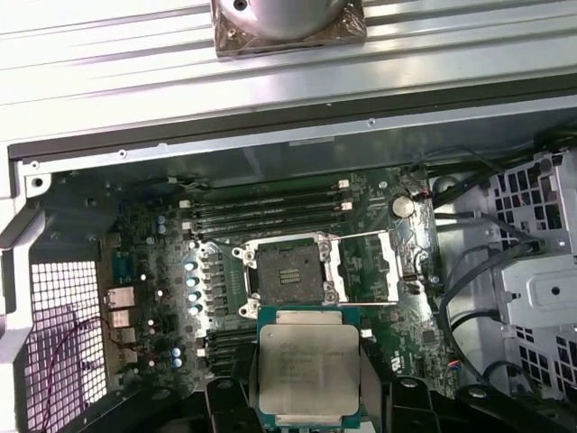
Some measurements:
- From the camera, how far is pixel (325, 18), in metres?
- Approximately 0.353 metres
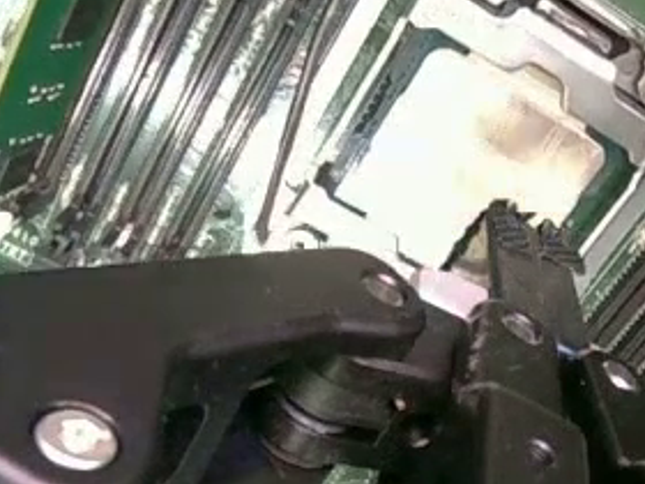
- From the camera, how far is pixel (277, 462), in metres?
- Approximately 0.107 metres
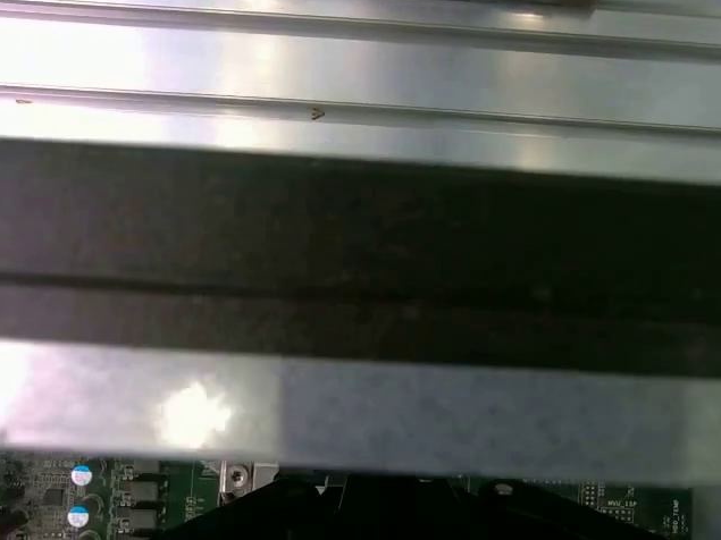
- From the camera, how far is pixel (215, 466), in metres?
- Approximately 0.170 metres
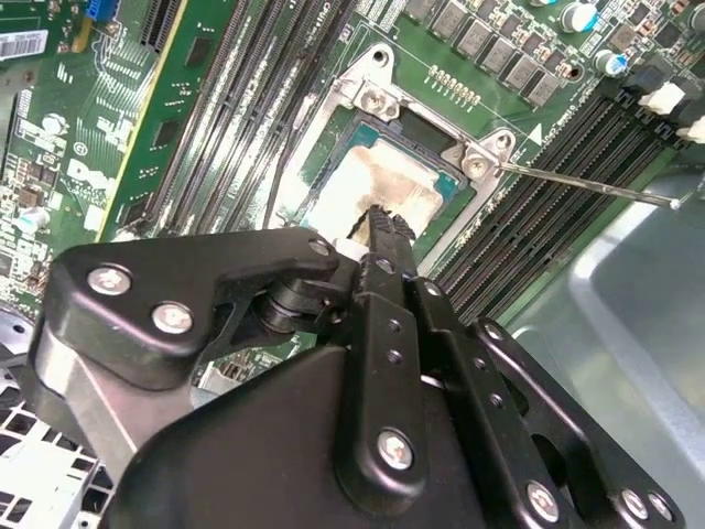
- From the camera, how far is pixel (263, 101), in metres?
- Approximately 0.158 metres
